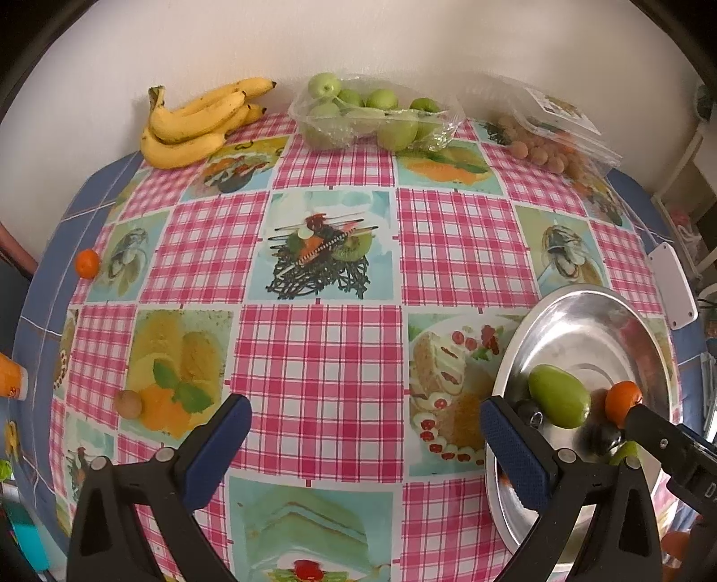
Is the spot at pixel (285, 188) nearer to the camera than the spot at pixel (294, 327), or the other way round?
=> Weighing the spot at pixel (294, 327) against the spot at pixel (285, 188) for camera distance, the nearer is the spot at pixel (294, 327).
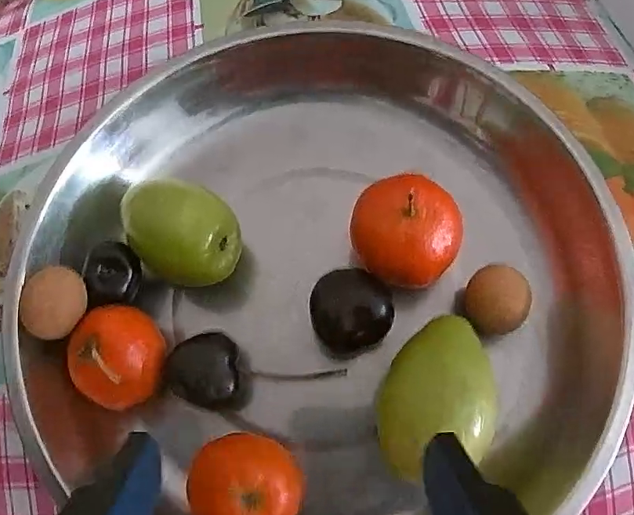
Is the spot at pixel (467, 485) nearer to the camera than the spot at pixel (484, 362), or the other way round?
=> Weighing the spot at pixel (484, 362) against the spot at pixel (467, 485) for camera distance, the nearer is the spot at pixel (467, 485).
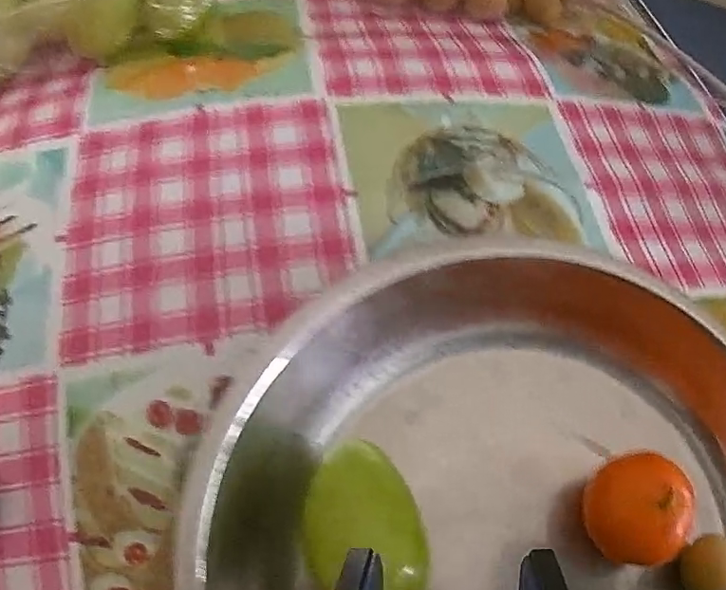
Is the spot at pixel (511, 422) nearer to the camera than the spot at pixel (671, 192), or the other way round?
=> Weighing the spot at pixel (671, 192) against the spot at pixel (511, 422) for camera distance, the nearer is the spot at pixel (511, 422).
